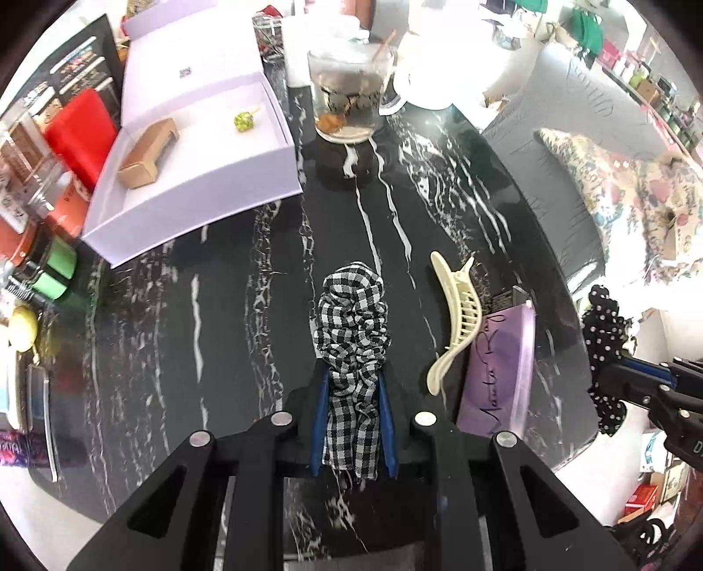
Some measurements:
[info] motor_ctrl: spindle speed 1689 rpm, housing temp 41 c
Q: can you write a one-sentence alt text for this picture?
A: a robot gripper reaches over a dark marbled table with a scrunchie, a hair clip and an open box on it.
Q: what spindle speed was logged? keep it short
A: 1689 rpm
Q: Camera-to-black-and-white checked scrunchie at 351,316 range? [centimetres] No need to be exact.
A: Approx. 11 cm.
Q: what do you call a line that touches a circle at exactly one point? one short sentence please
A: it's called a tangent.
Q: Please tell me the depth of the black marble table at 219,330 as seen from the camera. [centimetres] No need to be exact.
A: Approx. 19 cm.
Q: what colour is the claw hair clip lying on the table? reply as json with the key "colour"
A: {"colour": "cream"}
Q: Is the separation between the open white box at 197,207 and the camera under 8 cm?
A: No.
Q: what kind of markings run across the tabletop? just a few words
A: white marble-like veins
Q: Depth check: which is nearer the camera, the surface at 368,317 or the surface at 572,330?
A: The surface at 368,317.
